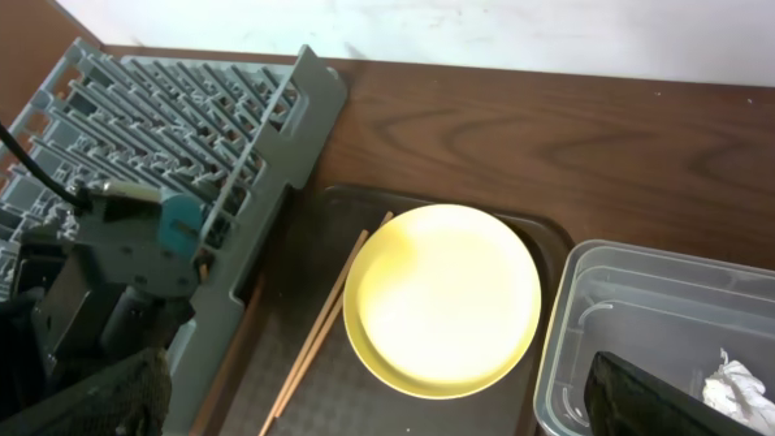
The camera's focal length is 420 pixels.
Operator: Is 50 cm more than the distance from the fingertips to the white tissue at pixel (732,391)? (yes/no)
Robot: yes
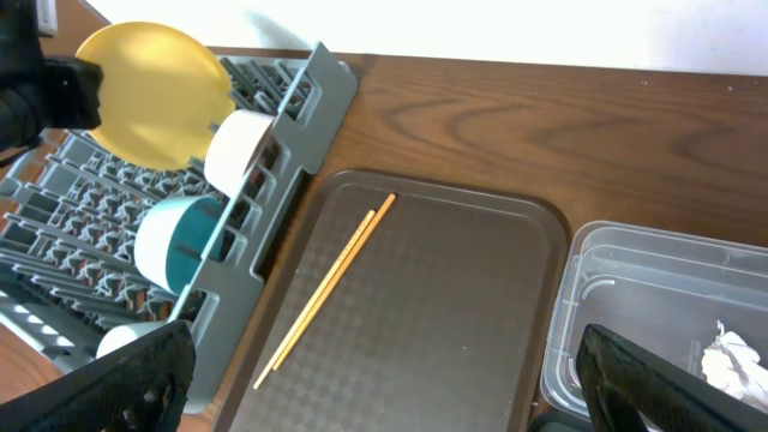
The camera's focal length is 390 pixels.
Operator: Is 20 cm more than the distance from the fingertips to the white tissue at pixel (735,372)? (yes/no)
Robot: no
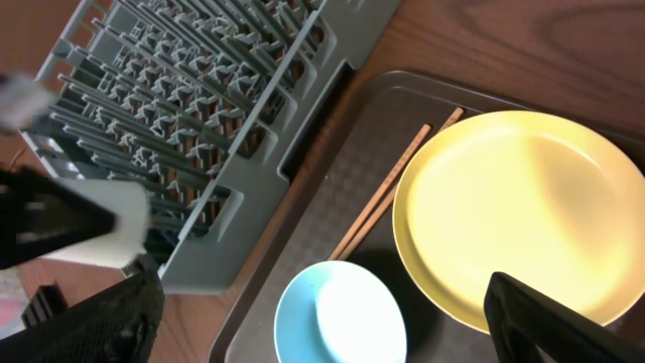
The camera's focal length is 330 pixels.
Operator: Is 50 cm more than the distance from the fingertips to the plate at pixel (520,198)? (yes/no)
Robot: yes
